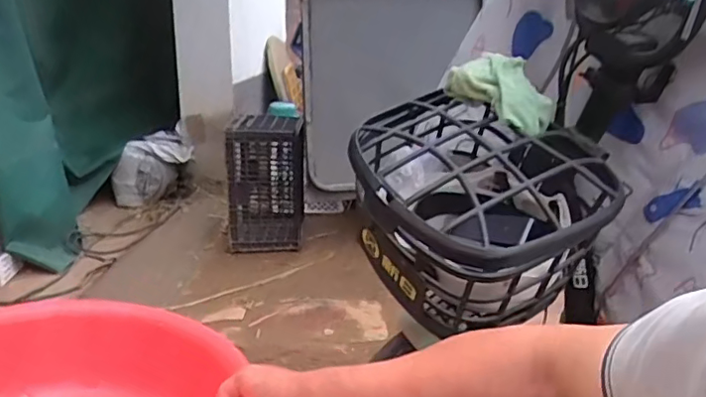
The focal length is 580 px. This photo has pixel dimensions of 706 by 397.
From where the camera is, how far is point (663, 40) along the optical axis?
738mm

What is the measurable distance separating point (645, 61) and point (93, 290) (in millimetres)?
1898

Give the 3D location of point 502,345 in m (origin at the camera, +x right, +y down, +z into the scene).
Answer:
(0.120, 0.118, 0.463)

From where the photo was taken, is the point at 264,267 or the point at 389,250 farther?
the point at 264,267

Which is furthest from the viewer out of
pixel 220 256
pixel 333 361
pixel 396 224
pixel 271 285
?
pixel 220 256

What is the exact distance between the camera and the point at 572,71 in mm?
830

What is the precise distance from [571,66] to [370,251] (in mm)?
390

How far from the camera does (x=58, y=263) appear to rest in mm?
2197

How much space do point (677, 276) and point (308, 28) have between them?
1427 mm

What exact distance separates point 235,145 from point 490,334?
6.108 ft

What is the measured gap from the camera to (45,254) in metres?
2.17

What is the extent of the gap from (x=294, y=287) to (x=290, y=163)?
0.52m

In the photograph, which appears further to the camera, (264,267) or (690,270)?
(264,267)

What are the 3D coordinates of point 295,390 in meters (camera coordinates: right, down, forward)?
(-0.054, 0.182, 0.546)

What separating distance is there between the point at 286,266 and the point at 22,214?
0.97 meters

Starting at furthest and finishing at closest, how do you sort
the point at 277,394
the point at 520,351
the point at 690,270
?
the point at 690,270, the point at 277,394, the point at 520,351

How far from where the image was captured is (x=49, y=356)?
0.68 m

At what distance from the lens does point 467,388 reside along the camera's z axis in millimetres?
465

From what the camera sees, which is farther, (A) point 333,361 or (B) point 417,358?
(A) point 333,361

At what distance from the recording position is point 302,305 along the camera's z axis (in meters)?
1.86

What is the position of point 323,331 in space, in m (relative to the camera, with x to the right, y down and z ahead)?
(-0.085, 0.389, 1.677)

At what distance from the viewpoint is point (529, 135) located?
75.5 centimetres

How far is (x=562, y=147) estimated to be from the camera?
75.4 centimetres
